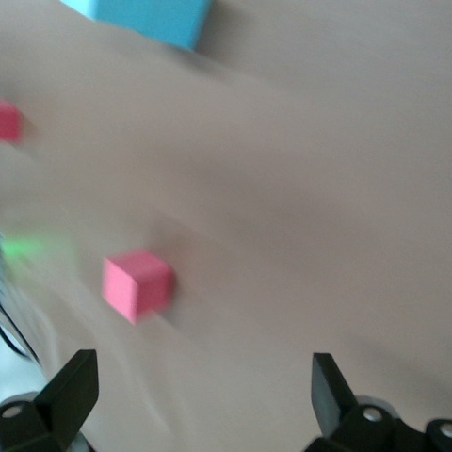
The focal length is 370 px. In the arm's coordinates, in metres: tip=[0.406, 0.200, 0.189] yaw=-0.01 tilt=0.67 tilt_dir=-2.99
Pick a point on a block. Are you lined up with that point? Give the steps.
Block: pixel (137, 278)
Going straight down, the gripper lands at: (359, 255)
Offset right in the picture ≈ -0.244 m
Offset up in the picture ≈ -0.059 m
Picture right, in the arm's axes = (cos(yaw), sin(yaw)) = (cos(-0.01), sin(-0.01)) = (1.000, -0.010)
Picture up, in the arm's axes = (-sin(yaw), cos(yaw)) = (0.010, 1.000)
Move = offset right × picture right + offset up × picture up = -0.244 × (1.000, -0.010) + (-0.059) × (0.010, 1.000) = (-0.245, -0.057) m
Target = tip + move = (0.406, 0.200) + (-0.245, -0.057) = (0.161, 0.143) m
Distance to move = √((-0.245)² + (-0.057)²) = 0.252 m
Lined up (within 0.02 m)? 0.252 ≥ 0.02, so no
